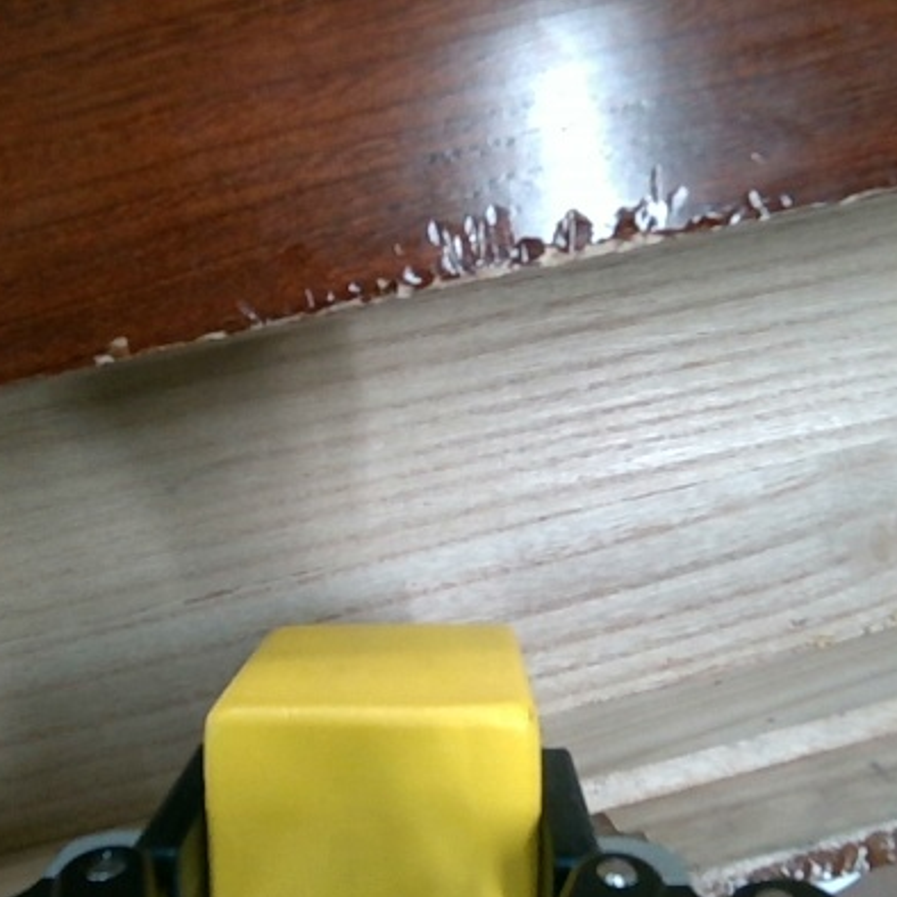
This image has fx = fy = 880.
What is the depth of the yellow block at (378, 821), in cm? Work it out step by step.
True span ≈ 4.9 cm
Edge pixels: (210, 821), (538, 821)
Span in pixels = 538 - 210 = 328 px
Distance = focal length × true span / span in pixels = 880 × 4.9 / 328 = 13.1 cm
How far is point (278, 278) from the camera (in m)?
0.142
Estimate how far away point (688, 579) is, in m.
0.244
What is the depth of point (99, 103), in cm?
13.8
